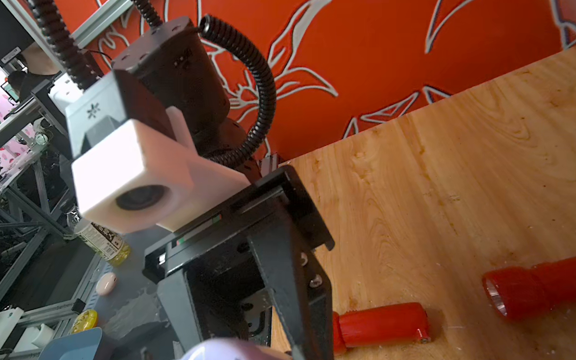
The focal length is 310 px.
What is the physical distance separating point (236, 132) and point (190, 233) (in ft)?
0.24

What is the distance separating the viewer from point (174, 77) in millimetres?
166

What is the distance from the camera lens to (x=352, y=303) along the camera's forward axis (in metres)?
0.42

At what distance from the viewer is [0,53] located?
0.64 meters

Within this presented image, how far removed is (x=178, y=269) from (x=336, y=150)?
1.818 feet

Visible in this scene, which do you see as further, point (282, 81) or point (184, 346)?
point (282, 81)

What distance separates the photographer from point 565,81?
0.55m

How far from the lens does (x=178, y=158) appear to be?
10.4 centimetres

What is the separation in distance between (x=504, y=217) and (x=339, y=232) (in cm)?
19.7

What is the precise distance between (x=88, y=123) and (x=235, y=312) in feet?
0.39

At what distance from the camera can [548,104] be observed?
0.54 metres

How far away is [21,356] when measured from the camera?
0.62 m

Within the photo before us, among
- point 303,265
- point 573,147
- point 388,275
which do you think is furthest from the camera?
point 573,147

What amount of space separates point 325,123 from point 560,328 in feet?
1.59

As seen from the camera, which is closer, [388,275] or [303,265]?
[303,265]

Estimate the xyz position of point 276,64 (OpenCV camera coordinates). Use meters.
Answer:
(-0.030, -0.214, 0.645)

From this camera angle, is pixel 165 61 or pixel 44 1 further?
pixel 165 61

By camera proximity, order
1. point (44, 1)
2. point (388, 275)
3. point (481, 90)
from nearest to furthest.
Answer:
1. point (44, 1)
2. point (388, 275)
3. point (481, 90)

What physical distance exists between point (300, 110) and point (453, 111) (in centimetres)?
27.1

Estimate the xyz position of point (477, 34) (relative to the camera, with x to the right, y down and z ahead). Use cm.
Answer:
(31.5, -23.1, 63.3)

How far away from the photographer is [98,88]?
99 mm

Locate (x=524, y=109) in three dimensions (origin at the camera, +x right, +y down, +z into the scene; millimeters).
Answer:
(335, -93, 547)

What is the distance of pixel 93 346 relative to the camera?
540 mm
